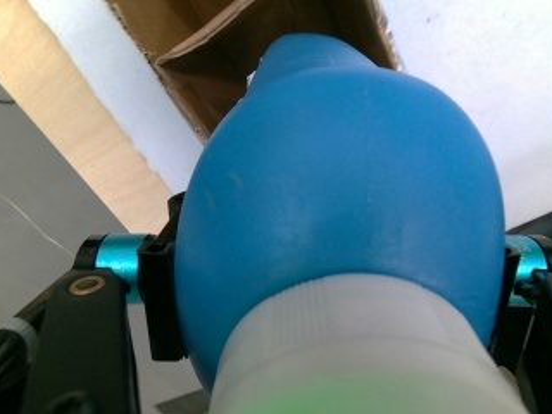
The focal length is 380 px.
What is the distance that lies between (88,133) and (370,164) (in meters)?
0.37

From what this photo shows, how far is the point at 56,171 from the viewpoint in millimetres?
1279

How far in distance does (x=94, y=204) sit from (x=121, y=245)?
4.499ft

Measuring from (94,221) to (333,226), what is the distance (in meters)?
1.45

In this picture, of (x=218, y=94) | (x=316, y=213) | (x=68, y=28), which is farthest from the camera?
(x=68, y=28)

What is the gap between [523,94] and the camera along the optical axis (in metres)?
0.32

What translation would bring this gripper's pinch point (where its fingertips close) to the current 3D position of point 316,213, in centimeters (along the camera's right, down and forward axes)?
(-0.3, -0.1, -4.4)

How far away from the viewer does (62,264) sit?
4.748 feet

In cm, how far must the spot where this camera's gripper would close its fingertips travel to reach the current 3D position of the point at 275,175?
4.4

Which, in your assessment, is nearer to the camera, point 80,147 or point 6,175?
point 80,147

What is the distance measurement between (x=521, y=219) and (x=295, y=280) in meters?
0.39

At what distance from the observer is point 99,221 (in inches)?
53.20

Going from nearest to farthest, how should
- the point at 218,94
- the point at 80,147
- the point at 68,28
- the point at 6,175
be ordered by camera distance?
the point at 218,94 < the point at 68,28 < the point at 80,147 < the point at 6,175

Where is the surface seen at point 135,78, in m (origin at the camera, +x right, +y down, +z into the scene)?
(-0.128, -0.117, 0.341)

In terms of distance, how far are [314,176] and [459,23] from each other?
310 millimetres

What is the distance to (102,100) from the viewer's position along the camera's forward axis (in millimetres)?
352

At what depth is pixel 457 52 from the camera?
1.022 ft

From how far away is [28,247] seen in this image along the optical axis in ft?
4.67

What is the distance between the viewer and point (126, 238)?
93 millimetres

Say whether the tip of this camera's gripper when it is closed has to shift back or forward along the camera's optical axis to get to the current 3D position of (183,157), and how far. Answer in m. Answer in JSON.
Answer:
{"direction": "forward", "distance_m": 0.259}

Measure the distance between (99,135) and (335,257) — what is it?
36.2cm

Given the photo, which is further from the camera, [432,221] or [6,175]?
[6,175]

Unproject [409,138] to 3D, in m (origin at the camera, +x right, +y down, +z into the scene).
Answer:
(0.025, -0.013, 0.070)

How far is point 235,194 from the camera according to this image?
7.1 centimetres

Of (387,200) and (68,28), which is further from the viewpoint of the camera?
(68,28)

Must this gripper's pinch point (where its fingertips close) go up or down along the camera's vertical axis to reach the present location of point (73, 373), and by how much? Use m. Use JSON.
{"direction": "down", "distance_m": 0.022}

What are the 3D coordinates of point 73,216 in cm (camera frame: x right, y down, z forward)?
(-73.2, 3.4, 135.1)
